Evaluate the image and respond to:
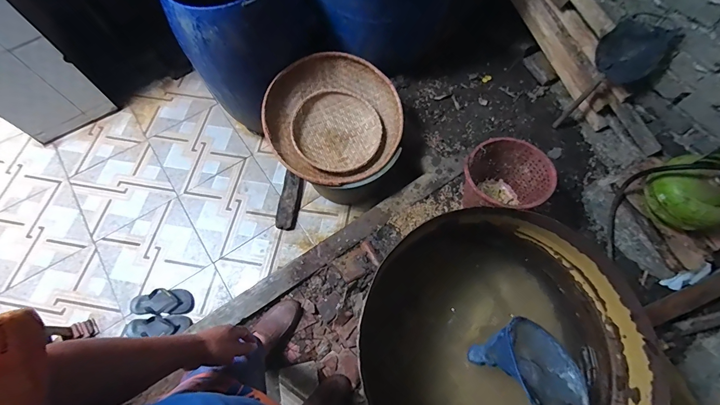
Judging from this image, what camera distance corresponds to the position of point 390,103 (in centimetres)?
142.8

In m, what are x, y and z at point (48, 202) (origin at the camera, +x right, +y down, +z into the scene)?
(-1.491, -0.001, 1.634)

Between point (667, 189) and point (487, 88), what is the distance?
82.5 cm

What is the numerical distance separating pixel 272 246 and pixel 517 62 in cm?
144.7

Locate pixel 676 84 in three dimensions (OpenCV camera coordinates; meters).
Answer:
(1.145, -0.426, 1.238)

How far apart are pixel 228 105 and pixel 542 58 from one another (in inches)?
57.19

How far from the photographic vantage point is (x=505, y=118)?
5.136 ft

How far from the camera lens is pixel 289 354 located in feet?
4.107

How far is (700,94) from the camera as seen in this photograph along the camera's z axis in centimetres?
119.5

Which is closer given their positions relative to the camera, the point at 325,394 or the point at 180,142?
the point at 325,394

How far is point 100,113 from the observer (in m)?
1.814

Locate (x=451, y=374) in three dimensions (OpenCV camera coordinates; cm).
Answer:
(24.1, 45.2, 89.8)

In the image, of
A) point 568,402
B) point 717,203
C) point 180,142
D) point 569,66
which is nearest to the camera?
point 568,402

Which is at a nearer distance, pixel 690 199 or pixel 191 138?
pixel 690 199

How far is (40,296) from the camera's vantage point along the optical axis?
1435 mm

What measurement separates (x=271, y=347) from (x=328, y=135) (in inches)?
33.49

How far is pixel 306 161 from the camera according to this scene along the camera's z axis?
4.519 ft

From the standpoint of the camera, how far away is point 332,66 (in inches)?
56.38

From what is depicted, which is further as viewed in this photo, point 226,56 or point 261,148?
point 261,148

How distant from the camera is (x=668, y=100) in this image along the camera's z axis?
1.281 m

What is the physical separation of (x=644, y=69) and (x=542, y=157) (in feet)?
1.763

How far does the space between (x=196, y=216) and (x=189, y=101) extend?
27.02 inches

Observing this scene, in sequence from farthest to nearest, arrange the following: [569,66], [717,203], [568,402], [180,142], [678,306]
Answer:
[180,142]
[569,66]
[678,306]
[717,203]
[568,402]
